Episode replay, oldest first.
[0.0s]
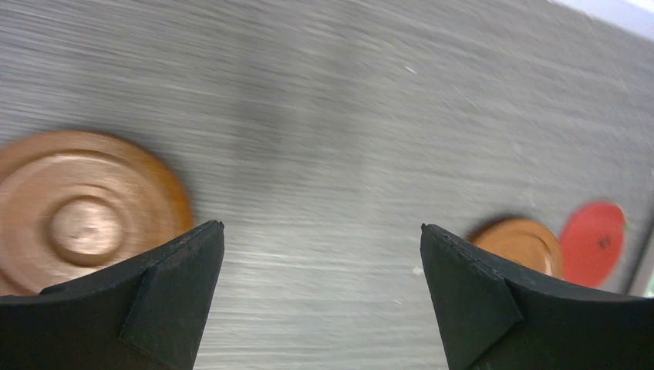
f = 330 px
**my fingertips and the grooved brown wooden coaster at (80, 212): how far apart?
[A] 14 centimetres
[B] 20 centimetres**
[A] 14 centimetres

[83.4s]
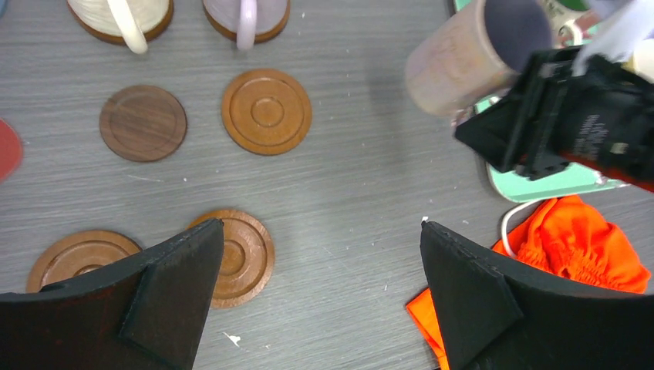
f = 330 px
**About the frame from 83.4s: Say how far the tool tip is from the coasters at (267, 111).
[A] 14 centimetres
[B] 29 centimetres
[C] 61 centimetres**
[B] 29 centimetres

